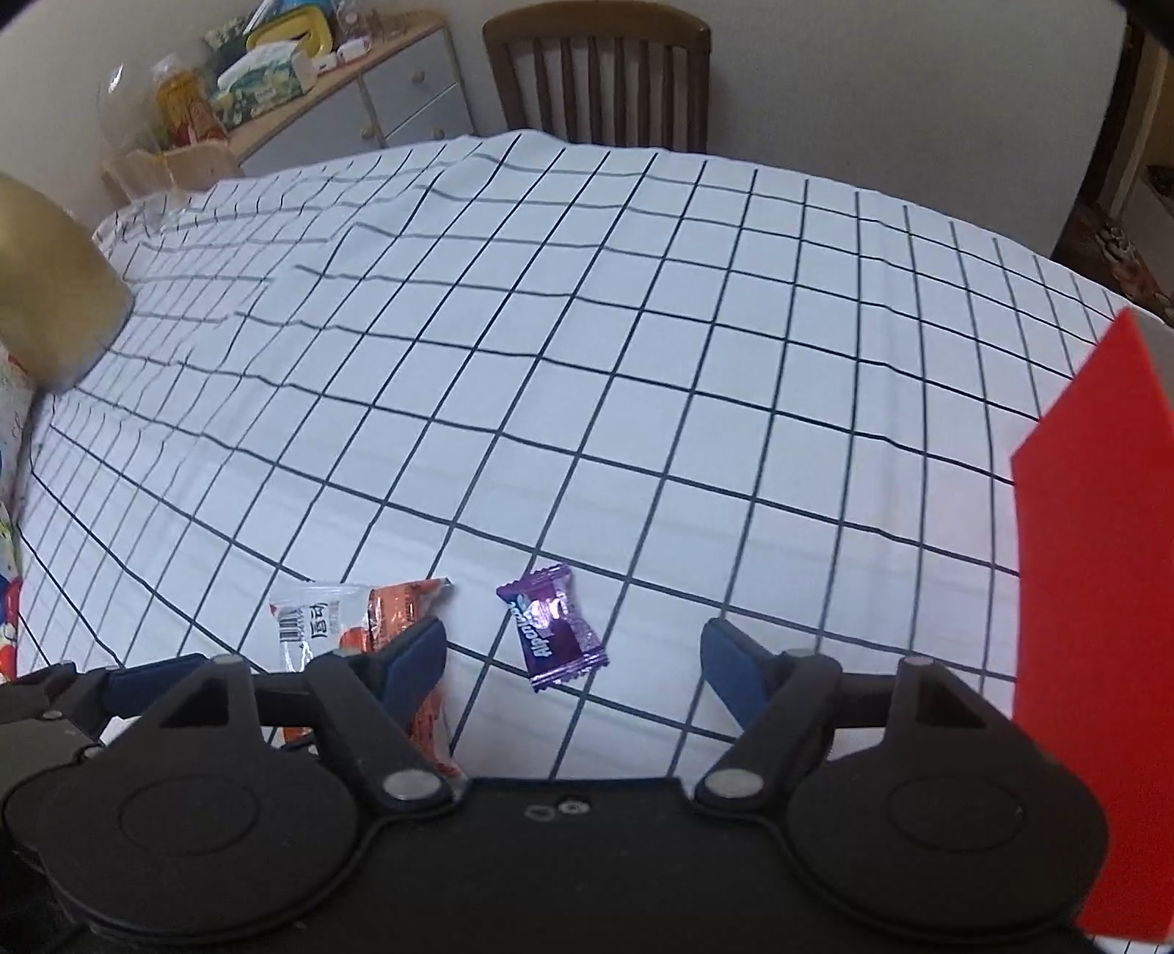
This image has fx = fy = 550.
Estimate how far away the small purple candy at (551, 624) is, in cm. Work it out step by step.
True size ≈ 4.3 cm
Endpoints: (532, 573), (572, 679)
Size in the image = √((572 − 532)² + (679 − 573)²) = 113 px
Depth = focal length × true size / size in the image = 550 × 4.3 / 113 = 20.9 cm
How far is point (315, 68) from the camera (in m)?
0.635
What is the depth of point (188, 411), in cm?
29.3
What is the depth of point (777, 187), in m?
0.323
